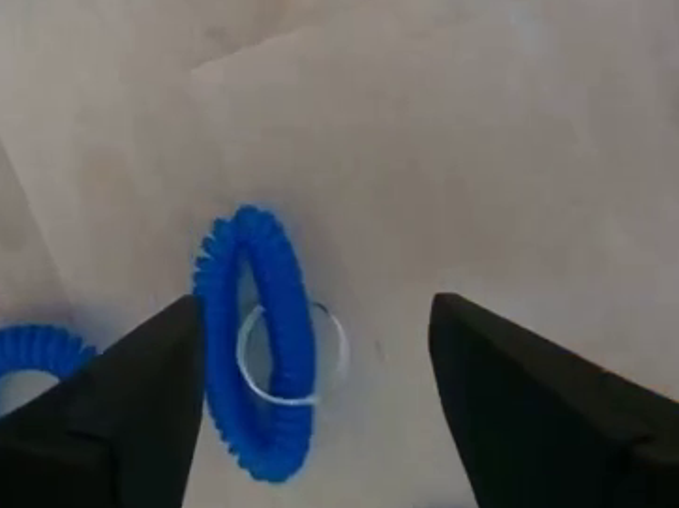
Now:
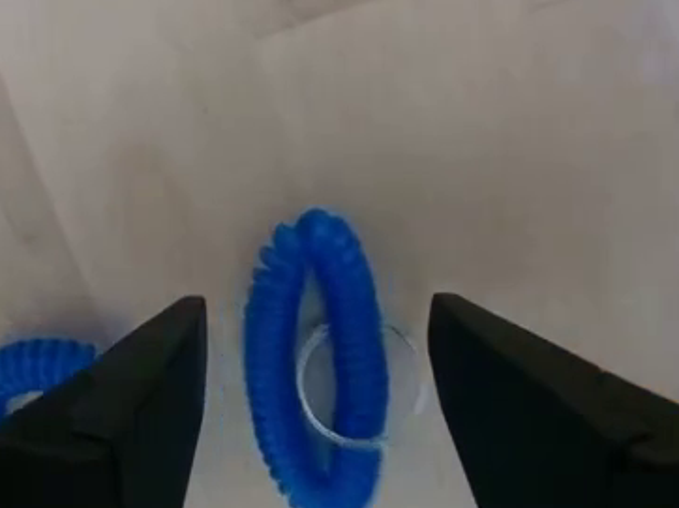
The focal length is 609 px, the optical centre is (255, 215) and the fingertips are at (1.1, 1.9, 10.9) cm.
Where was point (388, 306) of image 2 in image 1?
[312, 285]
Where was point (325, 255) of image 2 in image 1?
[256, 244]
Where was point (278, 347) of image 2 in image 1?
[222, 324]
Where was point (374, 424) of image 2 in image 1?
[304, 386]
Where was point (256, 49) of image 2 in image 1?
[191, 76]
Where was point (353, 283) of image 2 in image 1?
[281, 267]
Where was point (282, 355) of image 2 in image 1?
[225, 331]
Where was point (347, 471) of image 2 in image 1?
[286, 430]
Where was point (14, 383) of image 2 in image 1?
out of view
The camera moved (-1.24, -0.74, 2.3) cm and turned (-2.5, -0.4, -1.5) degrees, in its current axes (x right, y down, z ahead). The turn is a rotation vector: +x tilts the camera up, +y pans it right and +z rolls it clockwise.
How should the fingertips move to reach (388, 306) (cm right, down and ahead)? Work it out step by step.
In image 1: (312, 285)
Lens distortion: small
Corrected for the turn = (312, 285) rotated by (2.5, 0.4, 1.5) degrees = (315, 260)
Shift in x = 315 - 388 = -73 px
Pixels from centre = 315 - 255 = 60 px
Depth = (focal length * move right - pixels from centre * move ahead) / shift = (609 * (-1.24) - 60 * 2.3) / (-73) = (-755.16 - 138) / (-73) = -893.16 / (-73) = 12.2 cm
Right of the camera = (x - centre x) * depth / focal length = (388 - 255) * 12.2 / 609 = 2.7 cm
Down from the camera = (y - centre y) * depth / focal length = (306 - 215) * 12.2 / 609 = 1.8 cm
From the fingertips = (right, down, depth) - fingertips = (2.7, 1.8, 12.2) - (1.1, 1.9, 10.9) = (1.6, -0.1, 1.3) cm
Between the fingers? maybe
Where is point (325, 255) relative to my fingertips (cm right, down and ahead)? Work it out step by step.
In image 1: (256, 244)
Lens distortion: small
Corrected for the turn = (256, 244) rotated by (2.5, 0.4, 1.5) degrees = (260, 217)
Shift in x = 260 - 325 = -65 px
Pixels from centre = 260 - 255 = 5 px
Depth = (focal length * move right - pixels from centre * move ahead) / shift = (609 * (-1.24) - 5 * 2.3) / (-65) = (-755.16 - 11.5) / (-65) = -766.66 / (-65) = 11.8 cm
Right of the camera = (x - centre x) * depth / focal length = (325 - 255) * 11.8 / 609 = 1.4 cm
Down from the camera = (y - centre y) * depth / focal length = (255 - 215) * 11.8 / 609 = 0.8 cm
From the fingertips = (right, down, depth) - fingertips = (1.4, 0.8, 11.8) - (1.1, 1.9, 10.9) = (0.3, -1.1, 0.9) cm
Between the fingers? maybe
